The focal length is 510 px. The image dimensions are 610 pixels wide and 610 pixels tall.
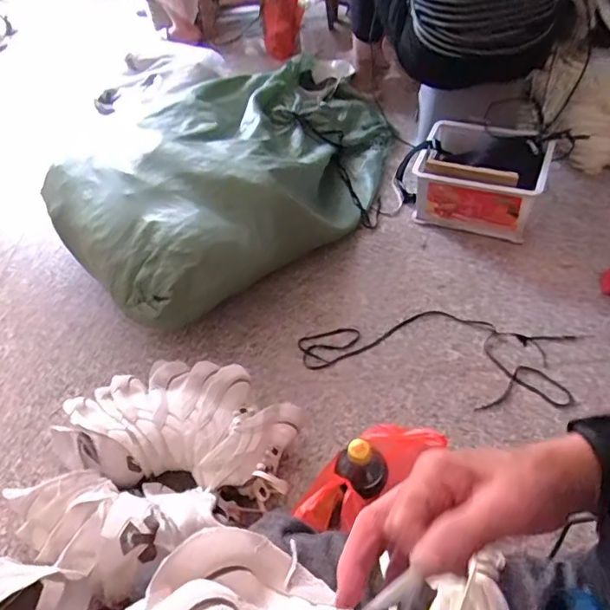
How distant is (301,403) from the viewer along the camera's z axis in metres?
1.010

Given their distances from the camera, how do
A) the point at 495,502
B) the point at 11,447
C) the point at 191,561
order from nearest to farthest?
1. the point at 495,502
2. the point at 191,561
3. the point at 11,447

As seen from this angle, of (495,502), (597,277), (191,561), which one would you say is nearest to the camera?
(495,502)

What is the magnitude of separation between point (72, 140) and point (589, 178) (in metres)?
1.527

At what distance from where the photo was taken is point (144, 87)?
5.371 ft

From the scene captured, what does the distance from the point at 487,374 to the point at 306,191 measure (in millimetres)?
576

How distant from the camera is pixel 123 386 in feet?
3.049

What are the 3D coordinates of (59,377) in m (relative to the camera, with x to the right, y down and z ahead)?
(-0.543, 0.160, 1.117)

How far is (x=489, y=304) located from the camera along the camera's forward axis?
110.1cm

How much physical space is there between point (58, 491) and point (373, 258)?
81.2 centimetres

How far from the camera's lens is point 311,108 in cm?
151.2

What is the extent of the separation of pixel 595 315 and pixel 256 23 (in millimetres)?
1907

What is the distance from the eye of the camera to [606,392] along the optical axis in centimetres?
93.6

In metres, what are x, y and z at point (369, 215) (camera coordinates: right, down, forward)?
(0.167, -0.232, 1.309)

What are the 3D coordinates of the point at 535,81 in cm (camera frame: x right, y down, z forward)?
(72.4, -70.2, 158.9)

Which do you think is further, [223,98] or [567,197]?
[223,98]

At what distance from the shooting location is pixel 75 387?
1084 millimetres

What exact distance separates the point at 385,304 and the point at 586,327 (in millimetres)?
415

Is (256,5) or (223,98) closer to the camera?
(223,98)

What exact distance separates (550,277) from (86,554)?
1.040 meters

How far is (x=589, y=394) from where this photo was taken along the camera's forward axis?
93.5 centimetres

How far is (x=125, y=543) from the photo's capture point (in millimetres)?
727

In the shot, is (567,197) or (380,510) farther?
(567,197)
